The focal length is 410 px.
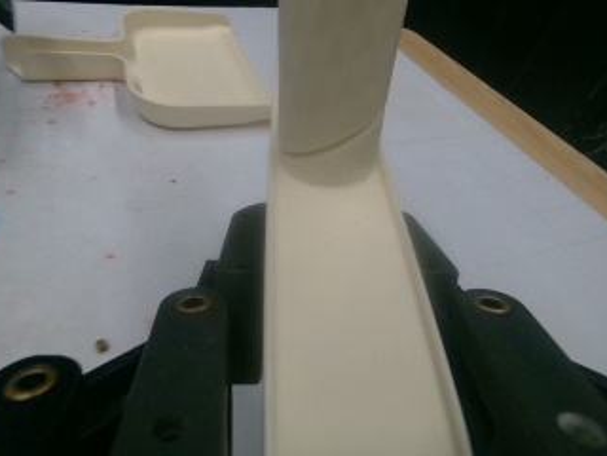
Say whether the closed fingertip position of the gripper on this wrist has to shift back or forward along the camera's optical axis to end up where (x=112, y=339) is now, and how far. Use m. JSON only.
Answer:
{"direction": "forward", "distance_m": 0.053}

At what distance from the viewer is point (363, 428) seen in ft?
0.206

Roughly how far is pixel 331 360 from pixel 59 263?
16.6cm

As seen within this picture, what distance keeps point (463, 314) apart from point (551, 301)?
0.629 ft

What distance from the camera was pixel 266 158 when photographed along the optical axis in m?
0.271

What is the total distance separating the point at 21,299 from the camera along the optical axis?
0.560 feet

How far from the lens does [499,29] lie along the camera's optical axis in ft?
4.032

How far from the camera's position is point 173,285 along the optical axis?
19.0 centimetres

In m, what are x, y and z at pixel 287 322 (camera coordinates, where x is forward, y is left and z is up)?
(0.075, 0.003, -0.017)

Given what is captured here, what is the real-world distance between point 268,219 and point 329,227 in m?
0.013

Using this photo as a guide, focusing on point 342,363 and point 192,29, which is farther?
point 192,29

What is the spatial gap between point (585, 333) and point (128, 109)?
30.8cm

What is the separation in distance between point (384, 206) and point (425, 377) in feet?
0.128

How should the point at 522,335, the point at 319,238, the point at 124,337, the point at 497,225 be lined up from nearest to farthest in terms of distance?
the point at 522,335 < the point at 319,238 < the point at 124,337 < the point at 497,225

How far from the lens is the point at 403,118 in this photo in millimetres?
344

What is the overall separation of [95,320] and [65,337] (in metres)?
0.013

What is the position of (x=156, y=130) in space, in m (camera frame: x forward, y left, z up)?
(0.272, 0.099, 0.065)

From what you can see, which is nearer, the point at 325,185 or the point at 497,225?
the point at 325,185

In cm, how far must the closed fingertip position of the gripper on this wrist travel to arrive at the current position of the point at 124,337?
10.3

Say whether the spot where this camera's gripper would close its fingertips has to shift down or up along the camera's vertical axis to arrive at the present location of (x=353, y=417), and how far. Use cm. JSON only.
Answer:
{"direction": "down", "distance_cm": 2.3}

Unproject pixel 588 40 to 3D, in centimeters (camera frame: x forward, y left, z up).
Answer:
(126.3, -85.3, 56.0)

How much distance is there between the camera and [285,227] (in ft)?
0.293

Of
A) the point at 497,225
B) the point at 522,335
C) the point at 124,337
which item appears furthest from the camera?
the point at 497,225

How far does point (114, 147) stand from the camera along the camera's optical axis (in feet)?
0.826

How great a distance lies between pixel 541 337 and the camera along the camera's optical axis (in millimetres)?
65

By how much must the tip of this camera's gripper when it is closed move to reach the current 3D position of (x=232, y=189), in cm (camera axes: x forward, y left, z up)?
(13.2, 4.6, 3.0)
